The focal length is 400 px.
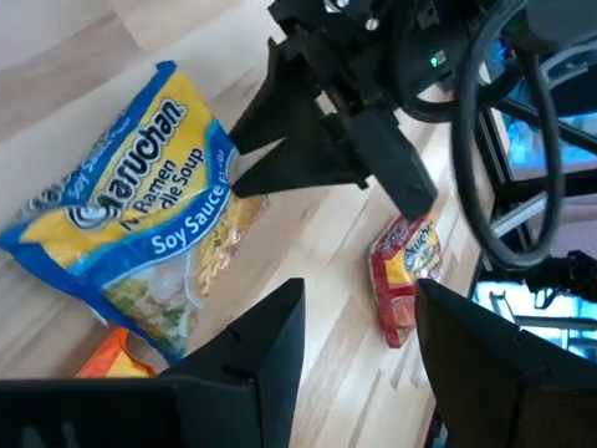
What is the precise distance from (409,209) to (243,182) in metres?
0.103

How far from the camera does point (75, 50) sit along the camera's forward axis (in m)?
0.232

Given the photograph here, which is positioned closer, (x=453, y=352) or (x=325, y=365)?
(x=453, y=352)

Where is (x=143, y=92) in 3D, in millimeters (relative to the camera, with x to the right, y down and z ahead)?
(-85, -72, 227)

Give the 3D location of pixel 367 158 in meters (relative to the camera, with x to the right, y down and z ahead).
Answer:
(0.031, -0.029, 0.177)

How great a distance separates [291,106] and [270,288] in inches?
5.57

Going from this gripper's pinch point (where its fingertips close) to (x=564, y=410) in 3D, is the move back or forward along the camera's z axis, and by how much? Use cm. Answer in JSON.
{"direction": "back", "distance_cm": 6.0}

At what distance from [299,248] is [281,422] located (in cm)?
27.5

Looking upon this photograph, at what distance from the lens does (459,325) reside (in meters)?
0.076

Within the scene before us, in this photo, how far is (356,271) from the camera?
0.411 metres

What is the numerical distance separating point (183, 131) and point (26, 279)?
109 mm

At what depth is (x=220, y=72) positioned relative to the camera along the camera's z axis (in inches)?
12.08

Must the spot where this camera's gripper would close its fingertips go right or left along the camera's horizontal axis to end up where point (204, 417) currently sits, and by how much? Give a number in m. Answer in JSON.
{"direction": "left", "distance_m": 0.026}

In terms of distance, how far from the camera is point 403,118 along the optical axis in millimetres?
525

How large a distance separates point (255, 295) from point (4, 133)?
182 mm

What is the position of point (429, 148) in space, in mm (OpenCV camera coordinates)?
(191, -109, 574)

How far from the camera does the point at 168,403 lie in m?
0.036

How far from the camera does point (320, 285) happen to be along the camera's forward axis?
36.7cm

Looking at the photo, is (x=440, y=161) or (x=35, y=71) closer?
(x=35, y=71)

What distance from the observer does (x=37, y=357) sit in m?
0.204

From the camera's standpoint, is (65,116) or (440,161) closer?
(65,116)

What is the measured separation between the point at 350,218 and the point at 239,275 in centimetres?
15.5

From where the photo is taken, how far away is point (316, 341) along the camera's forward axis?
35.5 centimetres

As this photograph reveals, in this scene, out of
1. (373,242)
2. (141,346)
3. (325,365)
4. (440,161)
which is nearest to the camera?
(141,346)

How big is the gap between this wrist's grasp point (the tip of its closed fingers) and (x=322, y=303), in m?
0.265

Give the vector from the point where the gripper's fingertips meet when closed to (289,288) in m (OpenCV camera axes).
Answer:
(-0.019, -0.005, -0.008)

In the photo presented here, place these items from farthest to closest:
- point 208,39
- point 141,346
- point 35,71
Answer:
point 208,39 → point 141,346 → point 35,71
